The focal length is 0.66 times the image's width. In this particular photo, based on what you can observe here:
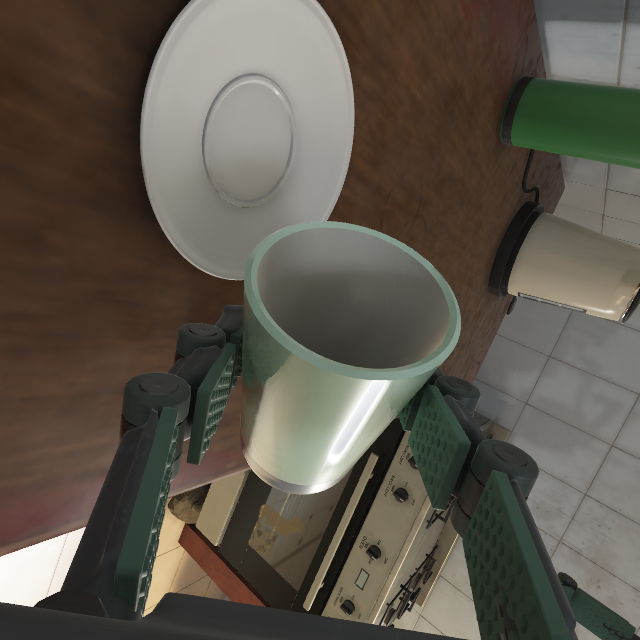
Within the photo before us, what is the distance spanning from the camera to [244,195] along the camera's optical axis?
24.8 centimetres

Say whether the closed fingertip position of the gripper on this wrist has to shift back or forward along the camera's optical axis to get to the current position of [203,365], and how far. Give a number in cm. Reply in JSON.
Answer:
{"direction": "back", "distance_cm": 4.5}

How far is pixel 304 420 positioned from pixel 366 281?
6.3 cm

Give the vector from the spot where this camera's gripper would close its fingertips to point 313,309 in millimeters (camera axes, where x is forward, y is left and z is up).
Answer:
(14, 5, 24)

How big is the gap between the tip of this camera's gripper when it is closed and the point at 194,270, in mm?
120

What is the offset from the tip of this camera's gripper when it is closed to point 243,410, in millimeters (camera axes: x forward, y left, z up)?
(1, 32, -16)

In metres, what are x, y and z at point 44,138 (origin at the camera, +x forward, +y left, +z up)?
(0.167, 0.107, 0.070)

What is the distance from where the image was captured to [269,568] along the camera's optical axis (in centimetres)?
147.9

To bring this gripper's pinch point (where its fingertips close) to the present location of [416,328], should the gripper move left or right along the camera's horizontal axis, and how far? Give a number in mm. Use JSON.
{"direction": "right", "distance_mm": 34}

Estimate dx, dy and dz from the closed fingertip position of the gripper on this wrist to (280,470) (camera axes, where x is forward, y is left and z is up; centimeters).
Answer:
(0.2, 1.8, -4.0)

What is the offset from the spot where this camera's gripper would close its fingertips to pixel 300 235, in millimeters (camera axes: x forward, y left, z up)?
(-17, 9, 50)

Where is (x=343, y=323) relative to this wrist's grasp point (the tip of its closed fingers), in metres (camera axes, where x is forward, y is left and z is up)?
(0.019, -0.008, 0.018)

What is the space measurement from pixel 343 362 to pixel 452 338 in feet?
0.260

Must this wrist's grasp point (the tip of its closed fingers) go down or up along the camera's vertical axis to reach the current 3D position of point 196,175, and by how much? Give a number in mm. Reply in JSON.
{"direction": "up", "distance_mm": 92}

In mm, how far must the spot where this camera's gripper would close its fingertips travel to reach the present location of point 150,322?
121

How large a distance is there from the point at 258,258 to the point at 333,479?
0.101m

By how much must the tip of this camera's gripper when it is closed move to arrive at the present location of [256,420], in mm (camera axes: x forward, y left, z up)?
(-13, 25, -17)

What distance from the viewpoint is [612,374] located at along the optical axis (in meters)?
1.543

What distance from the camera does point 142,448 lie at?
0.087 meters

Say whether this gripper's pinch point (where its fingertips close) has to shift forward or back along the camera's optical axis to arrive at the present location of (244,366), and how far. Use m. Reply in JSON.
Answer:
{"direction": "back", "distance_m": 0.020}
